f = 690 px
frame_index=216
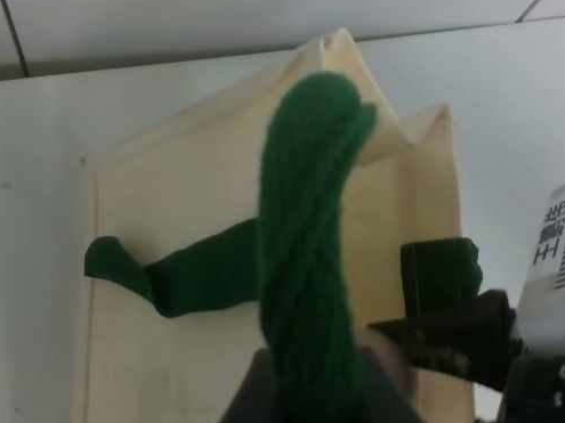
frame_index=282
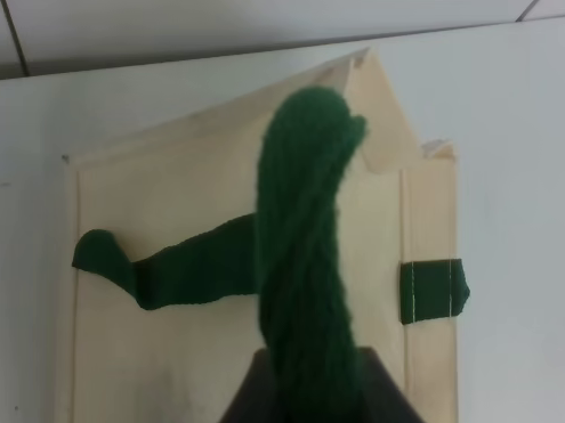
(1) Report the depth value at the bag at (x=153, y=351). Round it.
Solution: 43 cm
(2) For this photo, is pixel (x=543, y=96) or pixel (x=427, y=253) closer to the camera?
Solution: Pixel (x=427, y=253)
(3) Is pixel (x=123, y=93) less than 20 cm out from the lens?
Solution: No
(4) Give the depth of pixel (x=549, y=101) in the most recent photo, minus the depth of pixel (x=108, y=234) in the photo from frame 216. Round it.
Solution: 11 cm
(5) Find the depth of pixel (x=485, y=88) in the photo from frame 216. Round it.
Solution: 58 cm
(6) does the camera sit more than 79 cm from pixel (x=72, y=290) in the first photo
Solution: No
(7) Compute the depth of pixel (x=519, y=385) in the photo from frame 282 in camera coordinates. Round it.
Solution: 51 cm
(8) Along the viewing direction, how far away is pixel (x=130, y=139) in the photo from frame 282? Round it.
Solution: 49 cm
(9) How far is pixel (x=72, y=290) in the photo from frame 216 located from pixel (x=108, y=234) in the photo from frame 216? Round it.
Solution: 4 cm
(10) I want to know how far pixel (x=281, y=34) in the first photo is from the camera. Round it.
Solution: 55 cm
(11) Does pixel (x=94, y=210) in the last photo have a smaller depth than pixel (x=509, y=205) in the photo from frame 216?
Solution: Yes
